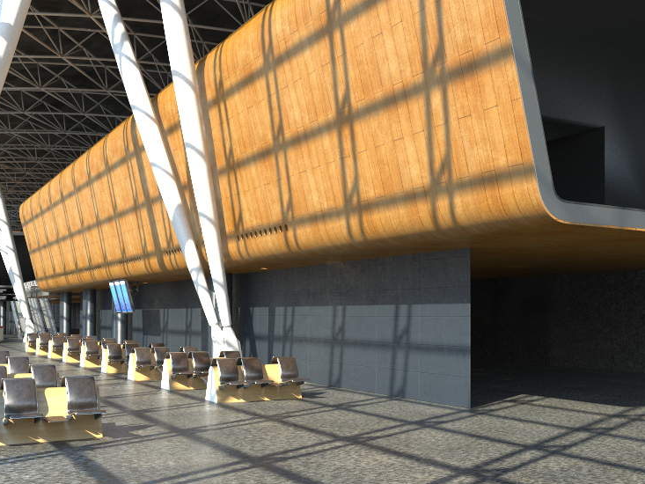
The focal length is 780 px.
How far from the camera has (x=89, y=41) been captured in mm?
46358

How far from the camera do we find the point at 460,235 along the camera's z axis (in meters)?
12.6

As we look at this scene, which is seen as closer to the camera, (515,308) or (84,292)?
(515,308)

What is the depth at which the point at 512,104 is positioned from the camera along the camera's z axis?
1067cm

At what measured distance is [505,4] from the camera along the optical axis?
34.5 ft

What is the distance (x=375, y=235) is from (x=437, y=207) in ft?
6.84

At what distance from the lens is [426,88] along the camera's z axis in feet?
39.9

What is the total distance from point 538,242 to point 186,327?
17.6 m

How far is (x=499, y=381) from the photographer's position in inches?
796

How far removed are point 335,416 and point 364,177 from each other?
431 centimetres

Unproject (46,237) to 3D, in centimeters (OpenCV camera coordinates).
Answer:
(-1413, -21, 4031)

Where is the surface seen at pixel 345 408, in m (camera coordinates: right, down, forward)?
(0.43, 3.13, 14.35)

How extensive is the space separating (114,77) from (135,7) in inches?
529

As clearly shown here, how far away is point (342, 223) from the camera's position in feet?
49.5

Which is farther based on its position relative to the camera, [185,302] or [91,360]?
[185,302]

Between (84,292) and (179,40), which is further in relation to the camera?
(84,292)

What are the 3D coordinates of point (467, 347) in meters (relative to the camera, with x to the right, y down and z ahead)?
(2.74, 1.99, 14.48)

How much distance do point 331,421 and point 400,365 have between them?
13.4 feet

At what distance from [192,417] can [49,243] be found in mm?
29283

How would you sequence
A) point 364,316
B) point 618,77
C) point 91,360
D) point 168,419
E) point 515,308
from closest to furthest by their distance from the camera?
point 168,419
point 364,316
point 618,77
point 91,360
point 515,308

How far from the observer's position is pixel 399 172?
13205mm

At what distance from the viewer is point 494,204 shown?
11369 mm

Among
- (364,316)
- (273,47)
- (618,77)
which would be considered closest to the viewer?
(273,47)
